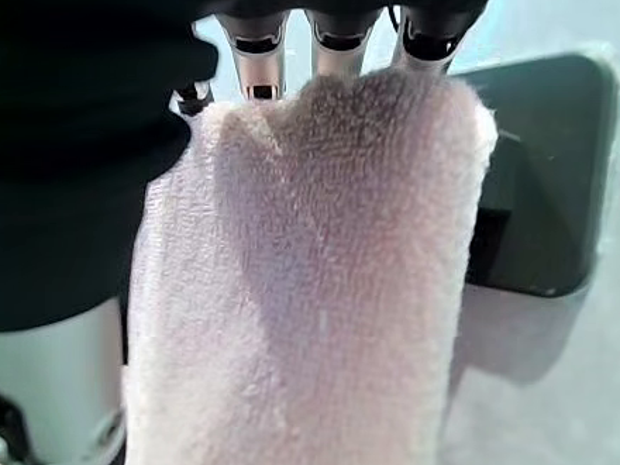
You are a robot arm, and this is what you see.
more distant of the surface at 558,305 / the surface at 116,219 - The surface at 558,305.
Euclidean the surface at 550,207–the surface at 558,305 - 1.5 inches.
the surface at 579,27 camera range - 7.3 inches.
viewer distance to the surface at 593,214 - 6.8 inches.
